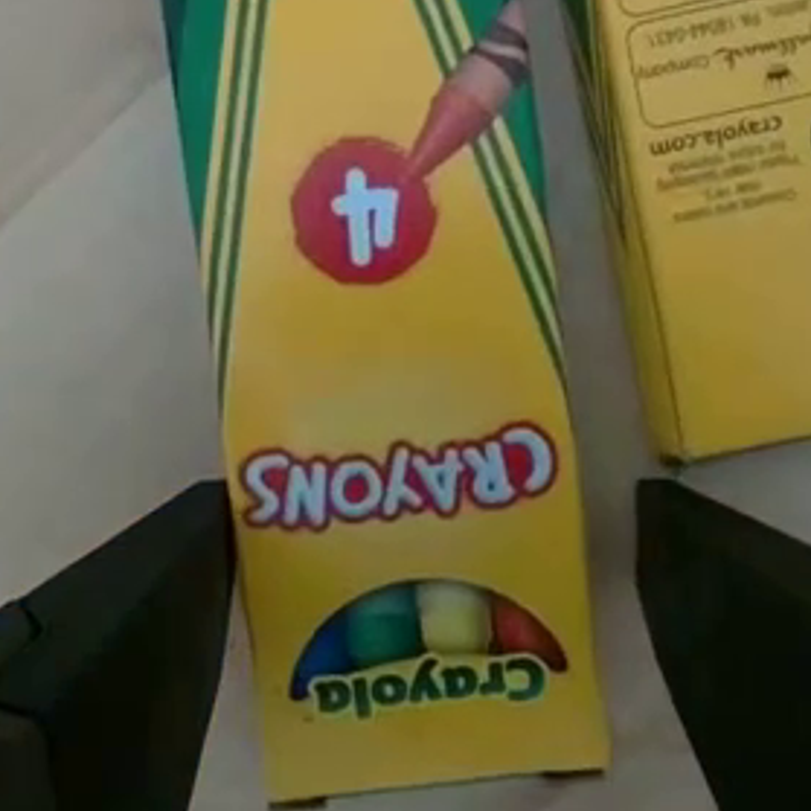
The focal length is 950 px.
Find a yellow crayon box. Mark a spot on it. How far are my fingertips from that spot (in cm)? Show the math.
Where the fingertips would meet: at (429, 514), depth ≈ 11.0 cm
Yellow crayon box: at (379, 315), depth ≈ 9.4 cm
Ahead = object depth − fingertip depth = 9.4 − 11.0 = -1.6 cm
Right of the fingertips ≈ -0.6 cm
Down from the fingertips ≈ -2.2 cm
Total distance = √(ahead² + right² + down²) = √((-1.6)² + (-0.6)² + (-2.2)²) = 2.8 cm
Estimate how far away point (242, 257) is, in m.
0.09
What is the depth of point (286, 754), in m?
0.10
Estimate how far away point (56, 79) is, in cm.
9.7
